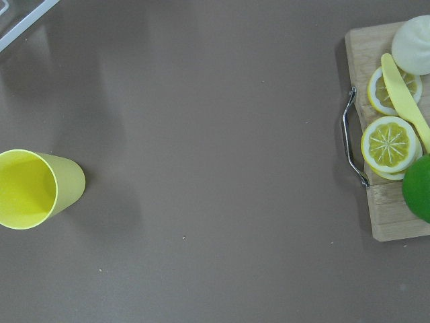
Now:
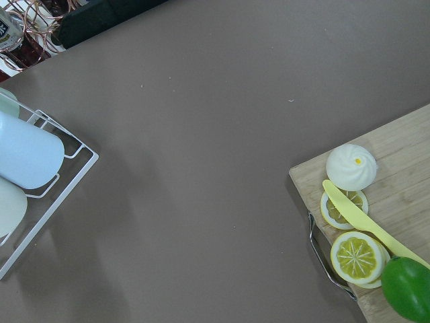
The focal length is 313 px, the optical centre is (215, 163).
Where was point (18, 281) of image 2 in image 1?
[1, 76]
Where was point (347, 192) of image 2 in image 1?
[405, 75]
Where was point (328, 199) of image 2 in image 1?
[381, 76]
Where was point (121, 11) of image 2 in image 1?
out of view
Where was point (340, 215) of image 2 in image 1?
[387, 97]
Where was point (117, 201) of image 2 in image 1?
[133, 14]
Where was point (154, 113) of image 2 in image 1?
out of view
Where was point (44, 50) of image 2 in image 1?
out of view
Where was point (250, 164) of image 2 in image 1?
[303, 13]
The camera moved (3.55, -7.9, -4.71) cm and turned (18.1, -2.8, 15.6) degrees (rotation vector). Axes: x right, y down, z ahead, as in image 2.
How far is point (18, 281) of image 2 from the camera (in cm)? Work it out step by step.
In image 1: (1, 76)
Lens distortion: small
Corrected for the turn = (1, 76) rotated by (-18.1, 2.8, -15.6) degrees = (23, 233)
Disparity in y = 233 - 281 = -48 px
Pixels from centre = 233 - 163 = 70 px
Depth = (focal length · move down - pixels from centre · move ahead) / disparity = (313 · (-7.9) - 70 · (-4.71)) / (-48) = (-2472.7 - (-329.7)) / (-48) = -2143 / (-48) = 44.6 cm
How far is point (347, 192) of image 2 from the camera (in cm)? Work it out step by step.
In image 1: (405, 75)
Lens distortion: small
Corrected for the turn = (405, 75) rotated by (-18.1, 2.8, -15.6) degrees = (397, 126)
Disparity in y = 126 - 192 = -66 px
Pixels from centre = 126 - 163 = -37 px
Depth = (focal length · move down - pixels from centre · move ahead) / disparity = (313 · (-7.9) - (-37) · (-4.71)) / (-66) = (-2472.7 - 174.27) / (-66) = -2646.97 / (-66) = 40.1 cm
